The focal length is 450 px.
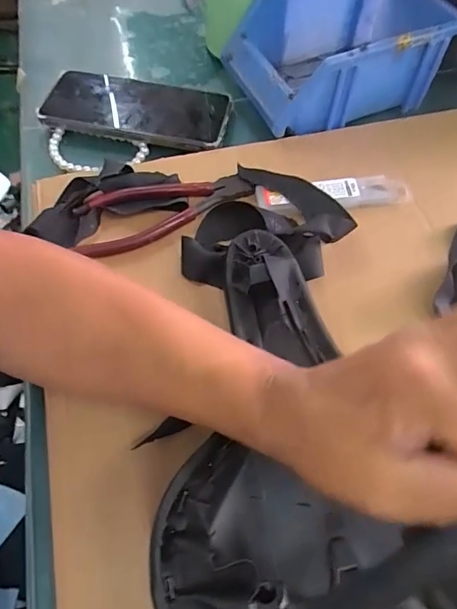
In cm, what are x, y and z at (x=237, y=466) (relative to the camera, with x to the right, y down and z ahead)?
(0.5, 8.2, 22.5)

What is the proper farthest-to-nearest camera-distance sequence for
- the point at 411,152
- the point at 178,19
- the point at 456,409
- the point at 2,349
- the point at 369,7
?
the point at 178,19 → the point at 369,7 → the point at 411,152 → the point at 2,349 → the point at 456,409

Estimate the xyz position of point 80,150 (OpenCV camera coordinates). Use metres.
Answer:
(-0.132, -0.137, 0.398)

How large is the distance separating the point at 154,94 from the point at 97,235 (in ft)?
0.54

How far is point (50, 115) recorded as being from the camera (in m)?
0.40

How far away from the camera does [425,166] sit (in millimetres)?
371

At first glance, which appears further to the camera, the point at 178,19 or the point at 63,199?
the point at 178,19

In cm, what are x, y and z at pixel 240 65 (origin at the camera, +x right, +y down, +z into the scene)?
(1.2, -22.3, 41.6)

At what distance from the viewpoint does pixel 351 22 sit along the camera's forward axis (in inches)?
18.01

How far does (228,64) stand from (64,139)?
0.550 feet

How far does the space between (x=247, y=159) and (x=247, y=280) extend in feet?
0.46

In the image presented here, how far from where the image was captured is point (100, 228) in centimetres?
33.9

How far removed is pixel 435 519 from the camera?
5.73 inches

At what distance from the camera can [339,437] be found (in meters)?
0.17

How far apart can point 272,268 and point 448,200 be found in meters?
0.18

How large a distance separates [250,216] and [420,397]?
20.9cm

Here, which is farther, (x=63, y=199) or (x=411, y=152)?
(x=411, y=152)

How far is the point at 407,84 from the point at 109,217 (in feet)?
0.96

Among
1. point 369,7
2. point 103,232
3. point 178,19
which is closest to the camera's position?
point 103,232

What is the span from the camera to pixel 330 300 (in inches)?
12.61

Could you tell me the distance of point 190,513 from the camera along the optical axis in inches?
7.98

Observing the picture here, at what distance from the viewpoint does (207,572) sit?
197 mm

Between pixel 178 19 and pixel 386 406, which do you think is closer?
pixel 386 406
